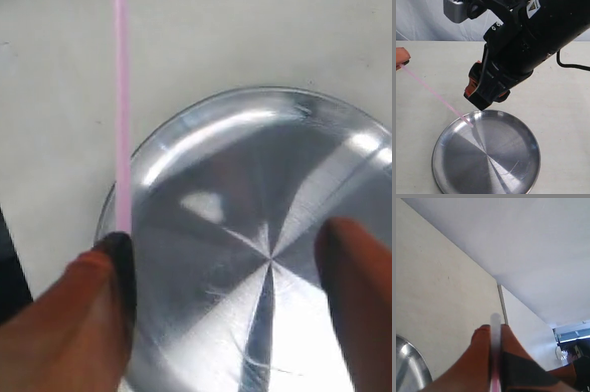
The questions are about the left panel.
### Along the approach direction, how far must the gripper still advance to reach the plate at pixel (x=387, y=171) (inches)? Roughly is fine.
9in

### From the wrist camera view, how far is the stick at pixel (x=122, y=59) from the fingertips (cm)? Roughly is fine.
33cm

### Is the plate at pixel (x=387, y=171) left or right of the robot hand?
right

